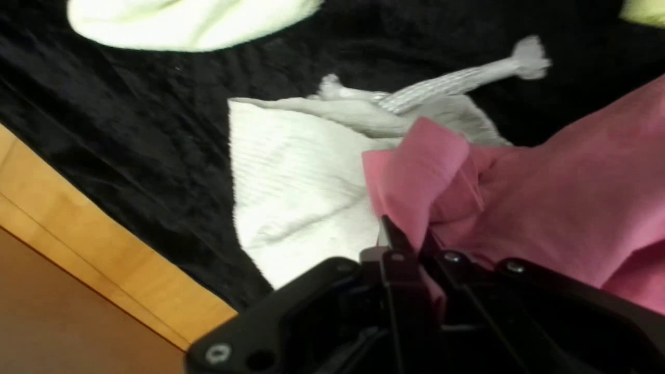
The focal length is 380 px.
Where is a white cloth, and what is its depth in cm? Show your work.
Pixel: (156, 25)
Endpoints: (71, 25), (288, 25)
Apparent size = 288 - 71 = 217 px
Actual size: about 14.7 cm
Distance from the camera = focal length * actual size / apparent size = 380 * 14.7 / 217 = 25.7 cm
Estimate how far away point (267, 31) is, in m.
0.246
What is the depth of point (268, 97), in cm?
27.1
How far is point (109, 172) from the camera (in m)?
0.320
